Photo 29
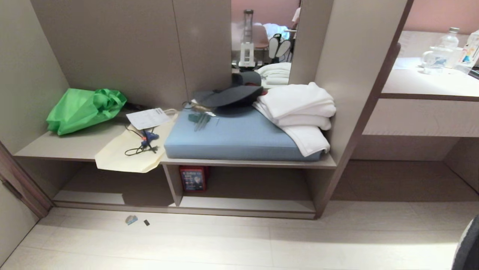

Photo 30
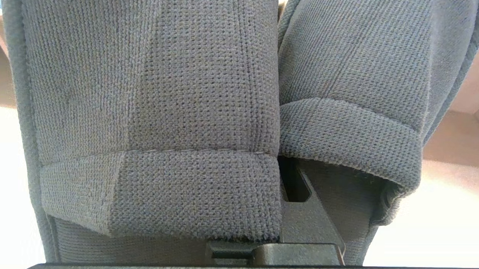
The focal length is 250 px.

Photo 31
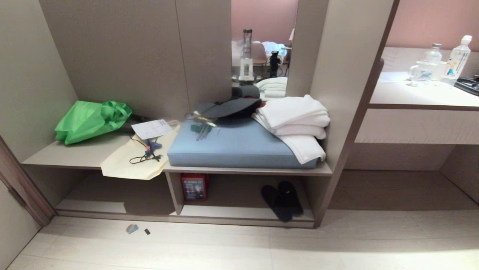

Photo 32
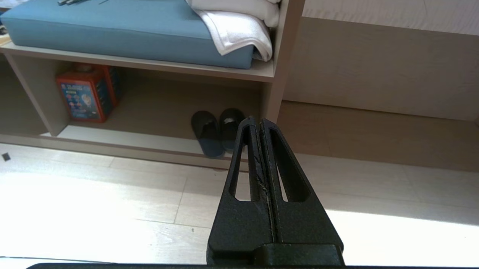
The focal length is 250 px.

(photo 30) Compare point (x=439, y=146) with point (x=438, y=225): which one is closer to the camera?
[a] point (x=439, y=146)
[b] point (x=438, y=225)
[b]
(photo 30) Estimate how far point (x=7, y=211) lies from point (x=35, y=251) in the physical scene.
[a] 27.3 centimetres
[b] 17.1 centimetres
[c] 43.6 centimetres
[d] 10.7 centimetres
[b]
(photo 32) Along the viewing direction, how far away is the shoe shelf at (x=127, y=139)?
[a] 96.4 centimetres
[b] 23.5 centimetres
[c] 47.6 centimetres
[a]
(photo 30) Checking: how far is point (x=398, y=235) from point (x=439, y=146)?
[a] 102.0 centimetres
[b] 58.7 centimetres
[b]
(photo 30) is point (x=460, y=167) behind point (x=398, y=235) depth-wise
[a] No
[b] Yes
[b]
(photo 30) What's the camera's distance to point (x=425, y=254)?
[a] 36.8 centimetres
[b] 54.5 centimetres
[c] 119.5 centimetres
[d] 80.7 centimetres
[d]
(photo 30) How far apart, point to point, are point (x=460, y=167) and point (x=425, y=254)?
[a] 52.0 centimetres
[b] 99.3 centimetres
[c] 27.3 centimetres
[a]
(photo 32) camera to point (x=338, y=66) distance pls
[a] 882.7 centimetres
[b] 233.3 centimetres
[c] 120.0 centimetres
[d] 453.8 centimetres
[c]
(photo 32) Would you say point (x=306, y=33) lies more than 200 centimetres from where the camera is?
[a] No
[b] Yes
[a]
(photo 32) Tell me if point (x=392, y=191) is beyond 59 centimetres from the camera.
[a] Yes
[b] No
[a]
